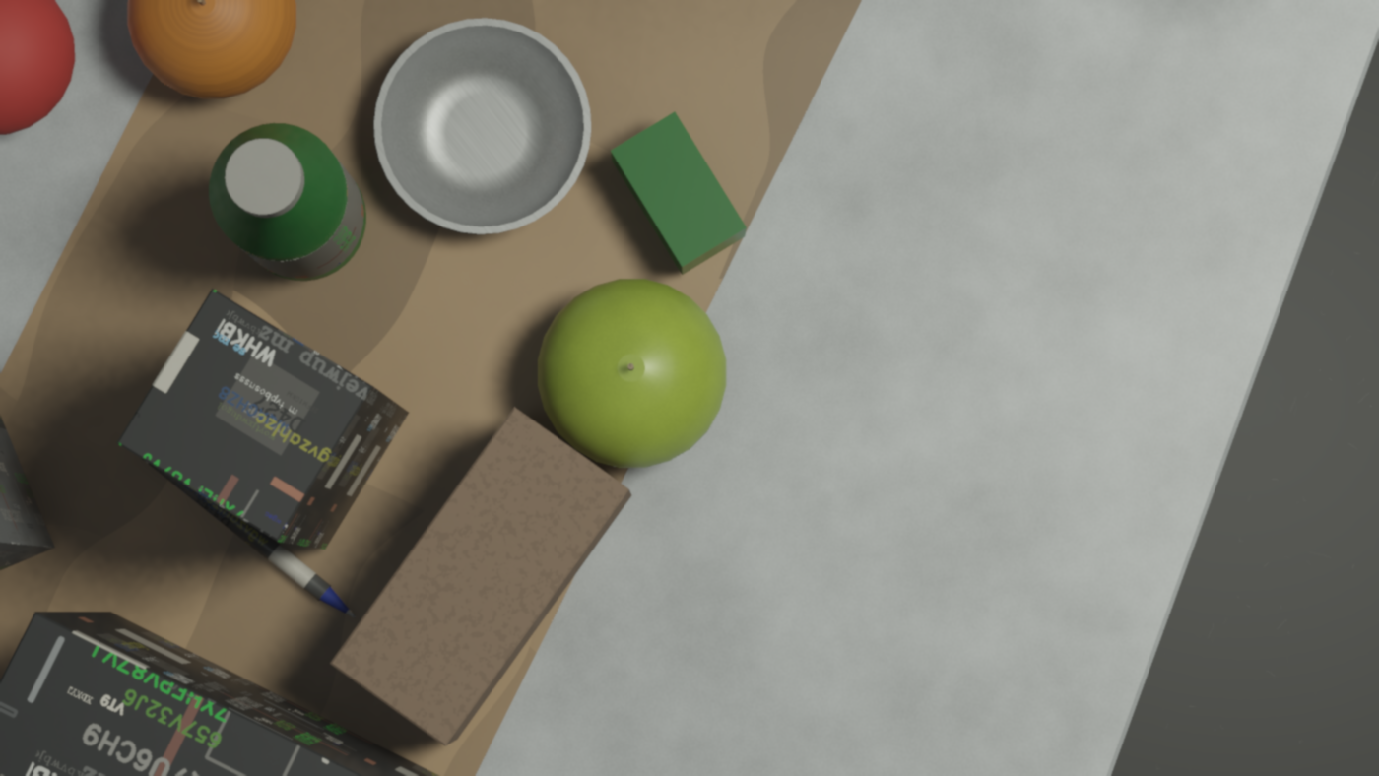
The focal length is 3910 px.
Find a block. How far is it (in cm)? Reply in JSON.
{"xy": [678, 193], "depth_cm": 166.7}
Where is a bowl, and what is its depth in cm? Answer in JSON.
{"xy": [483, 126], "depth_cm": 170.6}
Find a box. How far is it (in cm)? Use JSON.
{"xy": [263, 424], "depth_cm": 150.0}
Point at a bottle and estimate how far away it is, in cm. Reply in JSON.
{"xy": [288, 202], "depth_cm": 154.3}
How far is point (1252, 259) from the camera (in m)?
1.709
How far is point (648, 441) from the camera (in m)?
1.640
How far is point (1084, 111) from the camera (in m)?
1.712
